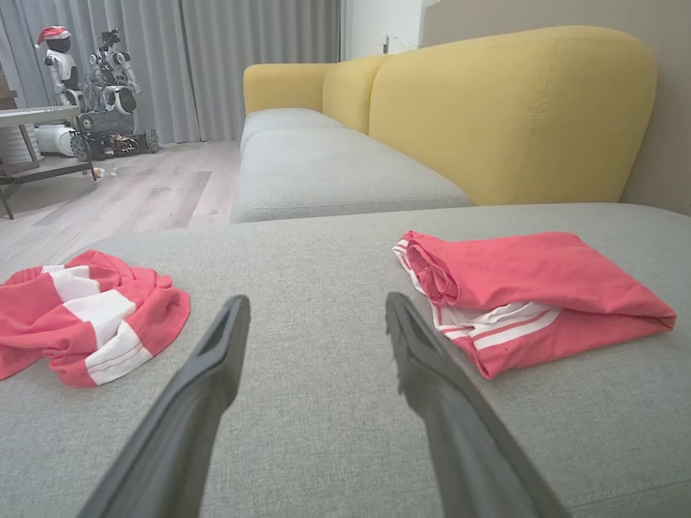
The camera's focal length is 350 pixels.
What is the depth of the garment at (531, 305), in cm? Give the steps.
Actual size ≈ 20.5 cm
Endpoints: (431, 304), (669, 307)
Size in the image = sqrt((669 - 431)^2 + (307 - 304)^2) = 238 px
Depth = focal length * actual size / size in the image = 350 * 20.5 / 238 = 30.1 cm
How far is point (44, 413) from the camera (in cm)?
25.1
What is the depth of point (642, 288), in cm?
30.6
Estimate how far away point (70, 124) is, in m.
2.844
